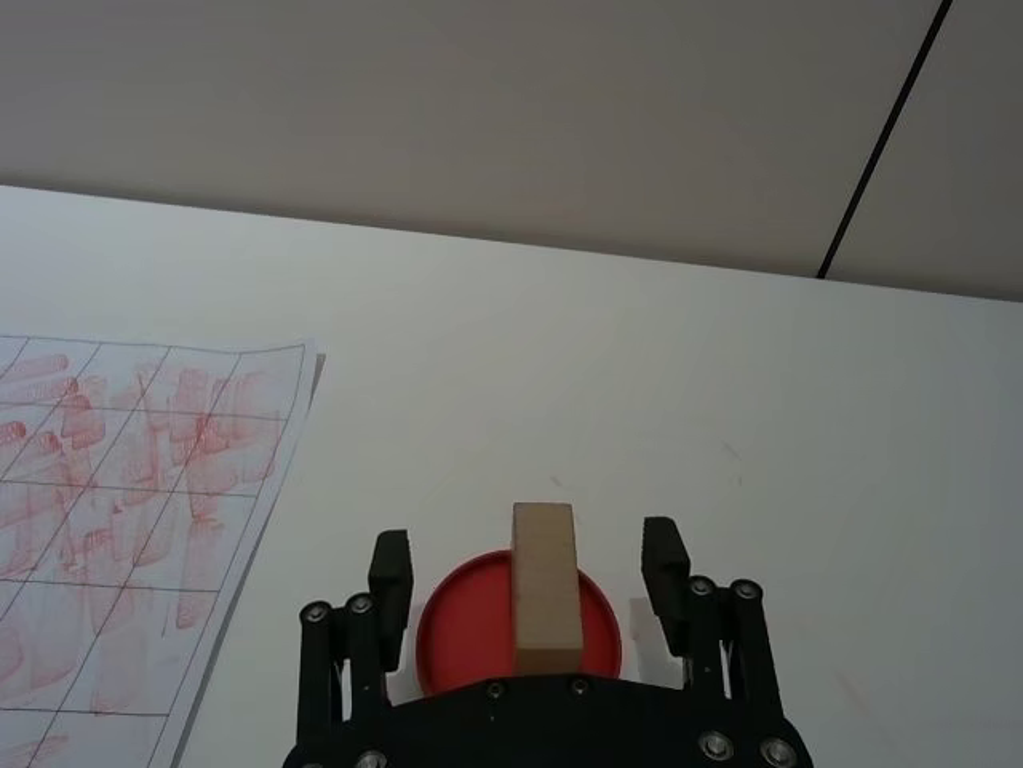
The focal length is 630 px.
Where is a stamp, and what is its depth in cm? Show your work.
Location: (542, 584)
Opposite edges: (511, 589), (577, 586)
Span in the image = sqrt((577 - 511)^2 + (589 - 586)^2) = 66 px
Physical span: about 1.6 cm
Distance from the camera = focal length * physical span / span in the image = 630 * 1.6 / 66 = 15.3 cm
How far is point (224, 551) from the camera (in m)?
0.22
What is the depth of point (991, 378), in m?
0.29
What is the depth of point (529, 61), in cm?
29.4
